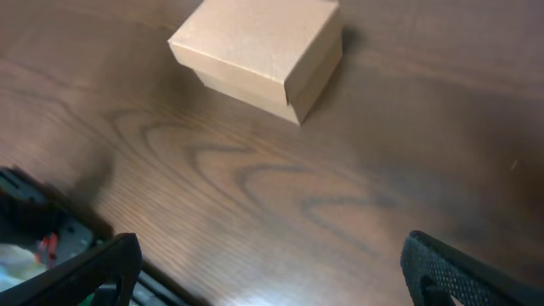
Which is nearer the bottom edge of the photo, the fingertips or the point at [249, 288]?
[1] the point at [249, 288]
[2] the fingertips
1
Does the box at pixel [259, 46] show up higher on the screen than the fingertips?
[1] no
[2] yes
2
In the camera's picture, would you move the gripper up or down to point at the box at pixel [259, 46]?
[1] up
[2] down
1
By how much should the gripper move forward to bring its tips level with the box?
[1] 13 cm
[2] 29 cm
2
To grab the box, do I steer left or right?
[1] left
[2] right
1
